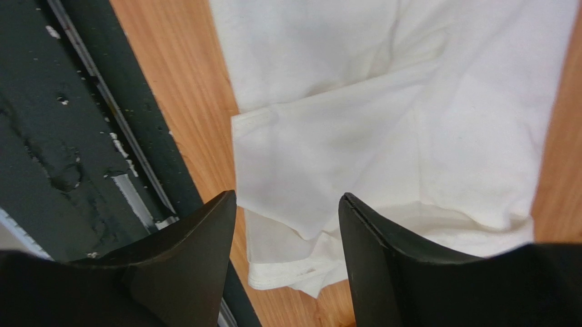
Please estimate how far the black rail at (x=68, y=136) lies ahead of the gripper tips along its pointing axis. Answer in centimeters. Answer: 7 centimeters.
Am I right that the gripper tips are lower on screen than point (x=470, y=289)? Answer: No.
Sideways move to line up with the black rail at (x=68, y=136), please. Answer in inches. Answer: Left: 6 inches.
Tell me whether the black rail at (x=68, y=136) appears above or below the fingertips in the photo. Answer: Above.
